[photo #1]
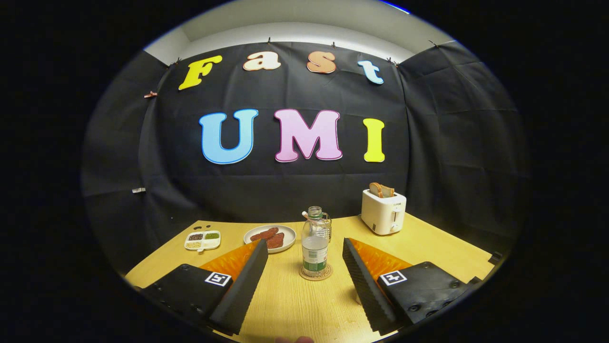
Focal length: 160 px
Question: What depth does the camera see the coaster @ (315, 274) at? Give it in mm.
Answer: 336 mm

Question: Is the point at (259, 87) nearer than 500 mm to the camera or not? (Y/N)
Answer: N

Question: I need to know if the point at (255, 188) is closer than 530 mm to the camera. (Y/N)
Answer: N

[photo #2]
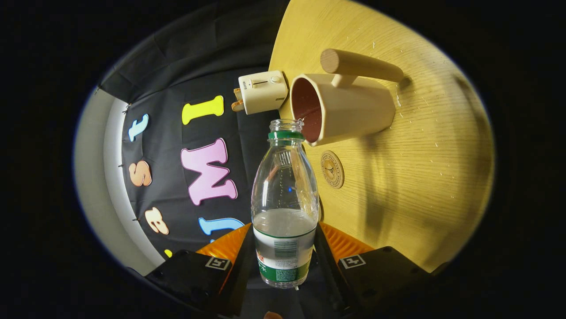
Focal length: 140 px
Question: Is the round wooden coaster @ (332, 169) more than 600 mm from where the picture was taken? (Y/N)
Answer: N

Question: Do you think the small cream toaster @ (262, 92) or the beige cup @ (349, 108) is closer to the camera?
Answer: The beige cup

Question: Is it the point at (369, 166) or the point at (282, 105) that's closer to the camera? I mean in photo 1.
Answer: The point at (282, 105)

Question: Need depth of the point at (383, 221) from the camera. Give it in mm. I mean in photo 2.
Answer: 197 mm

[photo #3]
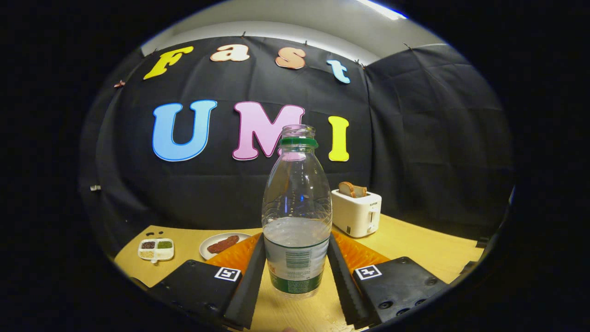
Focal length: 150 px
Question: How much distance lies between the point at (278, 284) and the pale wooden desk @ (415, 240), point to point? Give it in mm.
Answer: 550 mm

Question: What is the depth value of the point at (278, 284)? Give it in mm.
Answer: 110 mm

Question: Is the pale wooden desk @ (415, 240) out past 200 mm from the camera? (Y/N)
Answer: Y

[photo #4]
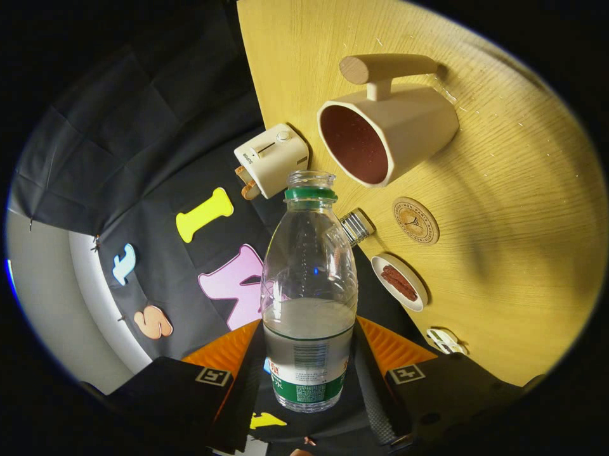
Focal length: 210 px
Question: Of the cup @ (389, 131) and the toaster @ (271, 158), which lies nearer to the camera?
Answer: The cup

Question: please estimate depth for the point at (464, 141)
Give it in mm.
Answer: 146 mm

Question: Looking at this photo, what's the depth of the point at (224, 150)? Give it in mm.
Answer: 934 mm

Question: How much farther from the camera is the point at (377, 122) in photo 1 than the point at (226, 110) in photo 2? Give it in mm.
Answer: 138 mm

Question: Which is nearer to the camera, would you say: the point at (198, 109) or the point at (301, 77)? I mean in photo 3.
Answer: The point at (198, 109)

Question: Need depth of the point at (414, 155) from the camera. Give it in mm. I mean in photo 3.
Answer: 783 mm

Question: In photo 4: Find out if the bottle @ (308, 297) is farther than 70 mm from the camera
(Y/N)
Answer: Y

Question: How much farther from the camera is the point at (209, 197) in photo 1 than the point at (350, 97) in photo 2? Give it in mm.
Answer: 581 mm

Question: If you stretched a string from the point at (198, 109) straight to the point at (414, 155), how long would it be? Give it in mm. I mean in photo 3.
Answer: 1253 mm

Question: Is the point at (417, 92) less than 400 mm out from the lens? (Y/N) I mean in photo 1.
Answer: N

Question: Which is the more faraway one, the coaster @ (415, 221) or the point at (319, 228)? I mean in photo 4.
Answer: The coaster @ (415, 221)

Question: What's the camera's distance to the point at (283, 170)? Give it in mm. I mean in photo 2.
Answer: 112 mm

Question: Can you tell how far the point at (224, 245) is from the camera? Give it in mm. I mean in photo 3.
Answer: 383 mm

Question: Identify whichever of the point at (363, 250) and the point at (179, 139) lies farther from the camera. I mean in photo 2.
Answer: The point at (179, 139)

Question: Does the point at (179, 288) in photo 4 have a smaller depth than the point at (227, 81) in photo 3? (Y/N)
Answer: N

